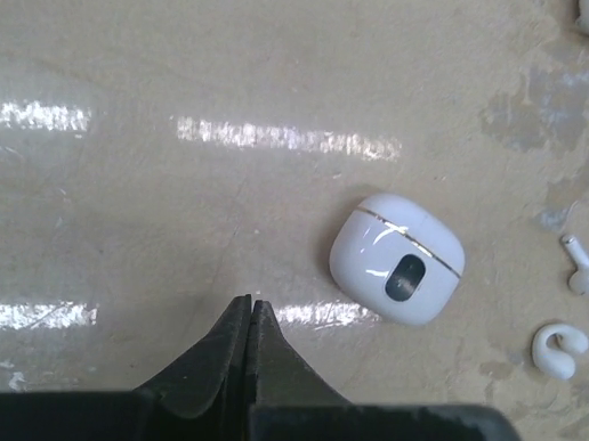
The distance from the camera to pixel (404,394) is 0.200 metres.
Seen from the camera, pixel (249,210) lies at a depth of 0.175 metres.
Pixel (340,178) lies at roughly 0.186 metres from the camera.
The estimated depth of pixel (147,348) from the camera is 0.166 metres.
The distance from the camera to pixel (515,336) is 0.217 metres.
From the viewpoint of this photo, pixel (275,241) is 0.179 metres away.
As far as I can tell, pixel (569,37) is 0.216 metres from the camera.
